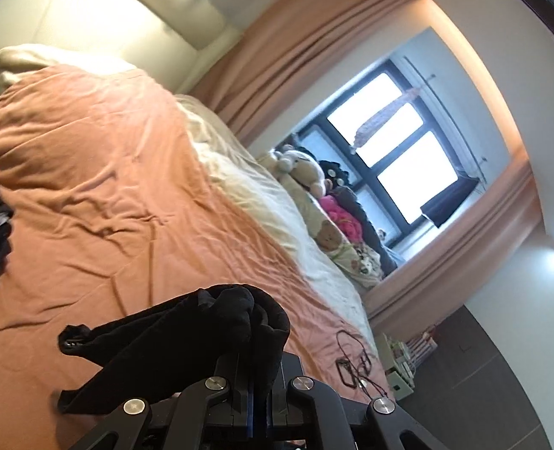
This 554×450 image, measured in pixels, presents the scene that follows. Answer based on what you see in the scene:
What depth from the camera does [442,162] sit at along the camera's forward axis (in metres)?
2.177

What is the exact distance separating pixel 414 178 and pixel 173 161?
228.5cm

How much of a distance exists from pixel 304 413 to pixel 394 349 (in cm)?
194.9

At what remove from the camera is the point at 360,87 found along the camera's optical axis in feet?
6.737

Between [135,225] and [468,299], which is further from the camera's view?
[468,299]

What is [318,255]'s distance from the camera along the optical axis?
1.440 m

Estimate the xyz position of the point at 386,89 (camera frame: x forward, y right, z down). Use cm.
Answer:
(201.0, 99.9, -125.4)

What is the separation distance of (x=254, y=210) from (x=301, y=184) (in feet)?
2.455

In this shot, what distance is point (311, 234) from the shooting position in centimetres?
166.8

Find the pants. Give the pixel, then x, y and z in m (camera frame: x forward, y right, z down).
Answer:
[186,333], at (0.106, -0.041, 0.048)

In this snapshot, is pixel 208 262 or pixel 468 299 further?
pixel 468 299

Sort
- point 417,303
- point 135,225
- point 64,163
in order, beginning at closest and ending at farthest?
point 64,163, point 135,225, point 417,303

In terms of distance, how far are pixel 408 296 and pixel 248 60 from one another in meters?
1.825

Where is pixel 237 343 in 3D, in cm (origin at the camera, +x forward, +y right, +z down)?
(9.0, -1.4, 4.4)

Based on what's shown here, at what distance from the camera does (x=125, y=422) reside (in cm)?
4.7

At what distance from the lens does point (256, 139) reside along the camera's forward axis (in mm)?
1482

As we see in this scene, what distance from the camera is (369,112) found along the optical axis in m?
2.127

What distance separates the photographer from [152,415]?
0.057 m

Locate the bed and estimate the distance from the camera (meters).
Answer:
[105, 180], 0.415 meters
